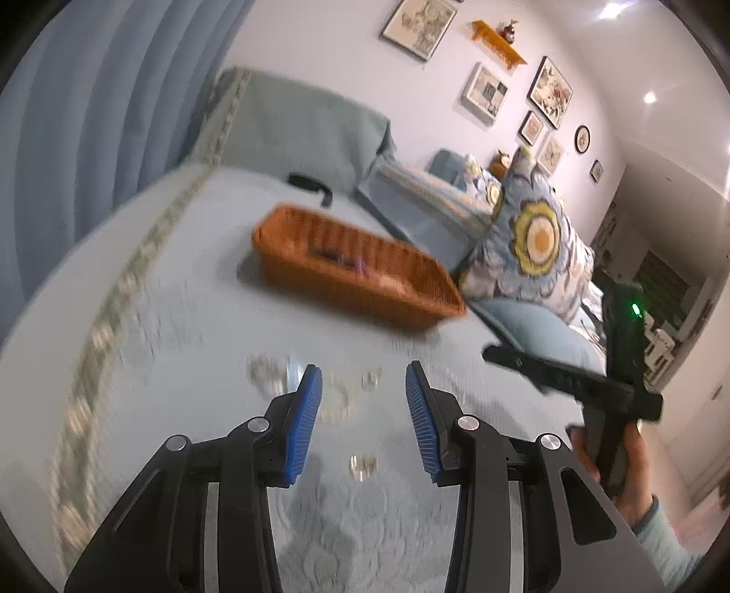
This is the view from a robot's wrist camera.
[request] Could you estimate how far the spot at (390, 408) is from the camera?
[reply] 252 mm.
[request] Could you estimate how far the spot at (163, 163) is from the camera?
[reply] 620 mm.
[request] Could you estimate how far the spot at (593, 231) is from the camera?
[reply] 2480 mm.
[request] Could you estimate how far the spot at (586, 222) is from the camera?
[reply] 2321 mm.
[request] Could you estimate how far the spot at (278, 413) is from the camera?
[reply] 83 mm.
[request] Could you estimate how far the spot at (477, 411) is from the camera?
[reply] 295 mm.
